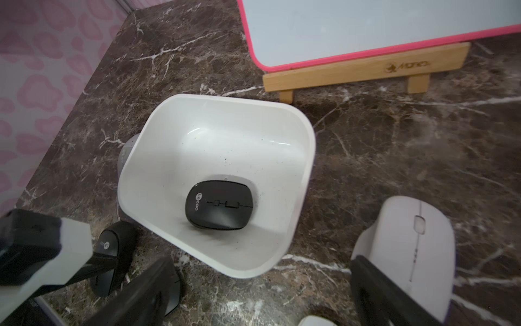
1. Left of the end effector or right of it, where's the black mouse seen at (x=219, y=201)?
Left.
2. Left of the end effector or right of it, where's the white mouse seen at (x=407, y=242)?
Right.
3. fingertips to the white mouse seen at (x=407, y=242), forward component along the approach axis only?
4.8 centimetres.
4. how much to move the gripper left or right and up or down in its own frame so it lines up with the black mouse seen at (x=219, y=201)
5.0 centimetres left, 5.4 centimetres down.
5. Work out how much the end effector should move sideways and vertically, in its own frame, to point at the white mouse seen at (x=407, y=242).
12.5 centimetres right, 3.6 centimetres down.
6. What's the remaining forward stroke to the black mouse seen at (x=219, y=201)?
12.2 centimetres.
